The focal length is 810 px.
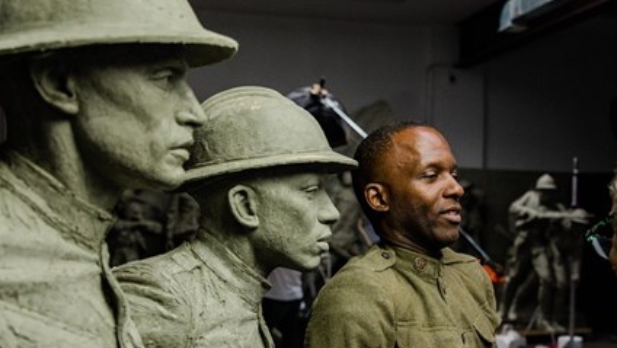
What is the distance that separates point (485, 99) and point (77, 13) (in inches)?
378

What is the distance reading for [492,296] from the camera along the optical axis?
2.42m

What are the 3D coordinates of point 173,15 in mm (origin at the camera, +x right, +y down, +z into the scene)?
(-209, -248, 1291)

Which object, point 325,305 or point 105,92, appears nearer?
point 105,92

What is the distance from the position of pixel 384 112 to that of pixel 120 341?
877cm

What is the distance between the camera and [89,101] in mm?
1273

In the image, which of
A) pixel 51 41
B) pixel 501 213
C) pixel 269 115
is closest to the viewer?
pixel 51 41

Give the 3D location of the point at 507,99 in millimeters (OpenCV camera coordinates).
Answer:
(2632, -986, 10576)

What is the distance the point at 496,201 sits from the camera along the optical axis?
34.3 feet

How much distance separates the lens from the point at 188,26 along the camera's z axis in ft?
4.26

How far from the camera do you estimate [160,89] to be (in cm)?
133

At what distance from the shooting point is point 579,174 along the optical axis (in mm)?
10909

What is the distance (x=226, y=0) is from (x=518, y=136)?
4278 millimetres

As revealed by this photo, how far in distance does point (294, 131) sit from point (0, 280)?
79 cm

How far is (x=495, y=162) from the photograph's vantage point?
1052cm

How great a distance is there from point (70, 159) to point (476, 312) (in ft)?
4.52

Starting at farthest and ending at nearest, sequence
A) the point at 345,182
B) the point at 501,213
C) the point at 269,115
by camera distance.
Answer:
the point at 501,213 → the point at 345,182 → the point at 269,115

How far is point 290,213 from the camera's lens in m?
1.81

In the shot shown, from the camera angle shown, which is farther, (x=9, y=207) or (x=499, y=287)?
(x=499, y=287)

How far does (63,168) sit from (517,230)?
25.9 ft

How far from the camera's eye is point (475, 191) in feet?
32.4

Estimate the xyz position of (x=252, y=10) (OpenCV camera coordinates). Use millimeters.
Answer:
(-649, -1907, 9599)

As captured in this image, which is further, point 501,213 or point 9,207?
point 501,213
